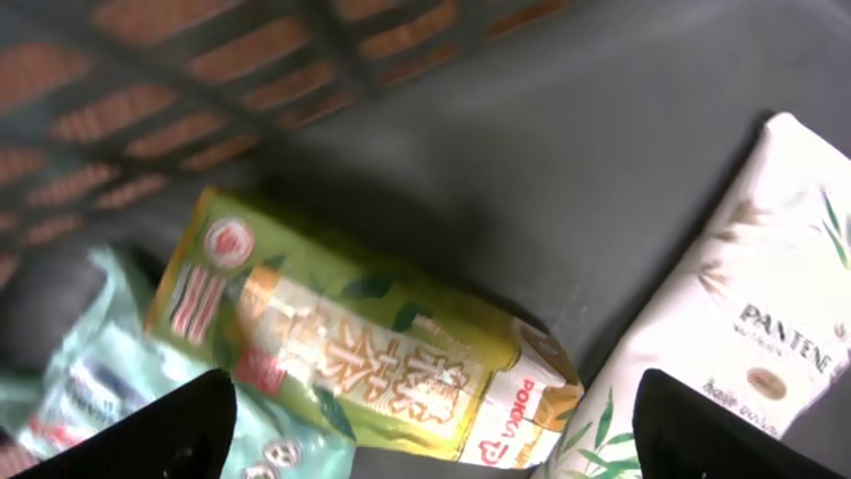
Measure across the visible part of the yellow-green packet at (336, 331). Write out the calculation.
Actual span ≈ 13.7 cm
Edge pixels: (175, 254), (557, 438)
Span in the image = √((557 - 175)² + (438 - 254)²) = 424 px
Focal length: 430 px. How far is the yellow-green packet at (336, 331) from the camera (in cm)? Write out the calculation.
Depth = focal length · actual span / span in the image = 430 · 13.7 / 424 = 13.9 cm
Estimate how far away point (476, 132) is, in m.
0.16
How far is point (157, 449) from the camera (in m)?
0.07
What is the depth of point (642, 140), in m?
0.16
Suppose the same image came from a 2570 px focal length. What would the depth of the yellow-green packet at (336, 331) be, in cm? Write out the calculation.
Depth = focal length · actual span / span in the image = 2570 · 13.7 / 424 = 83.0 cm
